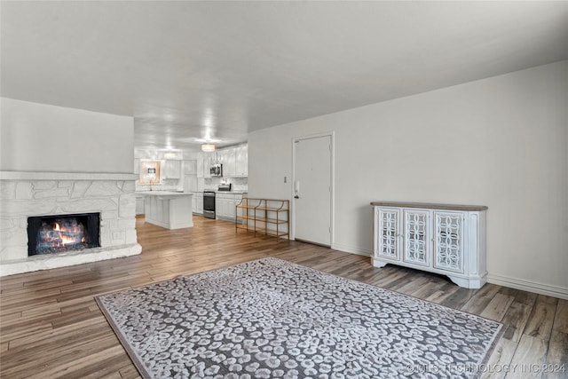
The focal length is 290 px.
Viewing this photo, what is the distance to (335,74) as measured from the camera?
3.25 meters

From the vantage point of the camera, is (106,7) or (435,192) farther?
(435,192)

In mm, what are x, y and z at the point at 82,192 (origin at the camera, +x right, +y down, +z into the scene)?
(-3165, 42, 4559)

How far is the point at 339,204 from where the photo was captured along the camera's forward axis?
5055 mm

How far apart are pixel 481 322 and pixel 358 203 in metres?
2.51

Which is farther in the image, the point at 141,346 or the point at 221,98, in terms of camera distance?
the point at 221,98

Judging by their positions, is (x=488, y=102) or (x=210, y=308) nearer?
(x=210, y=308)

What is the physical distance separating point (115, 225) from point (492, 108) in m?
5.67

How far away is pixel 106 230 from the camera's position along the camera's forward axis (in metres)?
4.77

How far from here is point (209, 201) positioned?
973cm

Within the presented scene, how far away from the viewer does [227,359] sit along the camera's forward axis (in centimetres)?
196

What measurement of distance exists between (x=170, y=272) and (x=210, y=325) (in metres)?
1.69

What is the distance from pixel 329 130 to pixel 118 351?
428 centimetres

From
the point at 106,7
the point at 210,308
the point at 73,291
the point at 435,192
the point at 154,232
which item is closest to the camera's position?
the point at 106,7

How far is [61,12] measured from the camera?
2.03 m

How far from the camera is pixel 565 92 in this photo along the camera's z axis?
295cm

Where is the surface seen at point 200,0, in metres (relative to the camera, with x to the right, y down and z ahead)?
(-0.55, -1.24, 1.90)

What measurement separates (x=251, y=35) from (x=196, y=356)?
2.45 metres

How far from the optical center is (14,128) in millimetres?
4035

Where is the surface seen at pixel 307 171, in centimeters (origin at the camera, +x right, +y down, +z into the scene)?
(45, -34, 559)

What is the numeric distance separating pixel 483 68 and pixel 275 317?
3354 millimetres

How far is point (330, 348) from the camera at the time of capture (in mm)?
2088

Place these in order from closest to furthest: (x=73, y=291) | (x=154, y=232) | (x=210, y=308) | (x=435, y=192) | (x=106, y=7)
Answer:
(x=106, y=7), (x=210, y=308), (x=73, y=291), (x=435, y=192), (x=154, y=232)
